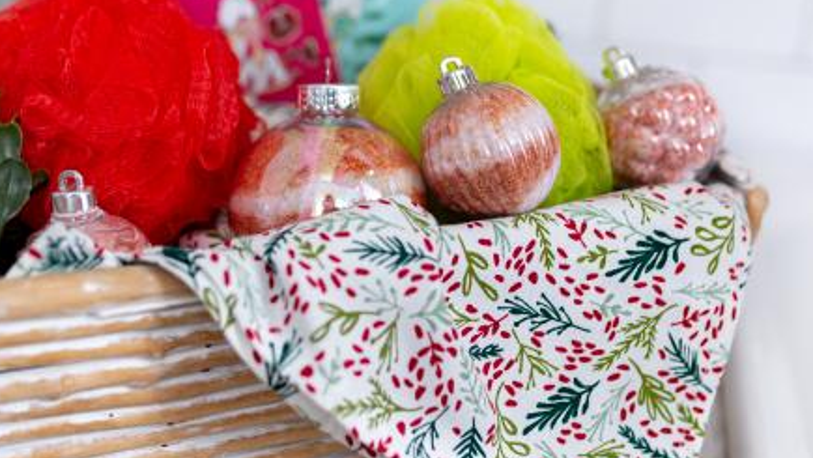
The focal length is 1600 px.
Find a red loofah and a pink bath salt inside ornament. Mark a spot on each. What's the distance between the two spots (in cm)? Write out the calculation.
Red loofah: pixel (114, 92), depth ≈ 70.2 cm
Pink bath salt inside ornament: pixel (320, 165), depth ≈ 69.5 cm
Offset in the image plane ≈ 9.6 cm
Depth offset = 70.2 - 69.5 = 0.7 cm
Distance = √(offset in the image plane² + depth offset²) = √(9.6² + 0.7²) = 9.6 cm
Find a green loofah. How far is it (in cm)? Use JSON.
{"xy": [492, 60], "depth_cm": 76.6}
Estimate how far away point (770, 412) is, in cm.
73.6
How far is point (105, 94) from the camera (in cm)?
70.0
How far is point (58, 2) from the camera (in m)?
0.72
